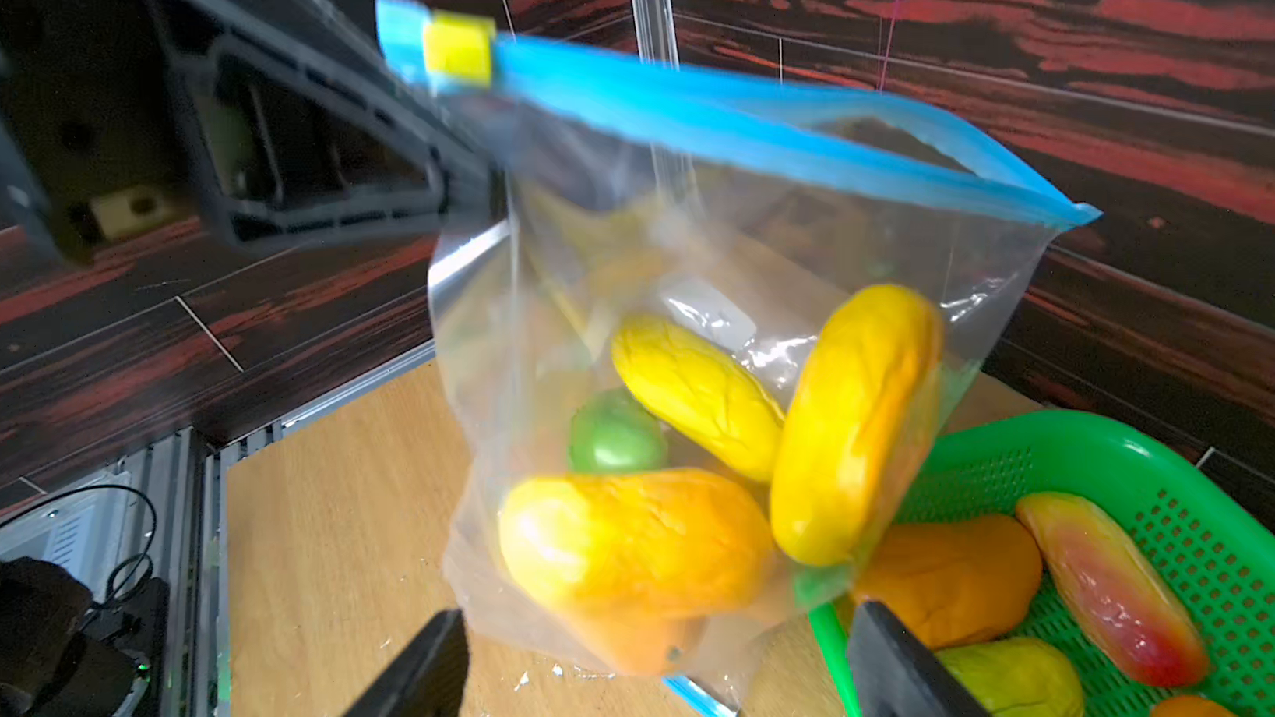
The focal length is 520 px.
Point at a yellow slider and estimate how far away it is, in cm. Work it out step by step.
Location: (458, 52)
Opposite edges: (423, 43), (491, 54)
Apparent size = sqrt((491 - 423)**2 + (54 - 43)**2) = 69 px
Actual size ~ 1.5 cm
Distance = focal length * actual size / apparent size = 520 * 1.5 / 69 = 11.3 cm
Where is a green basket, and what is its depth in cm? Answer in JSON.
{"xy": [1101, 430], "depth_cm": 35.5}
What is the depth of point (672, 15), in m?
0.709
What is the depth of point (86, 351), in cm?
56.3
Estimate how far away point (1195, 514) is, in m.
0.316
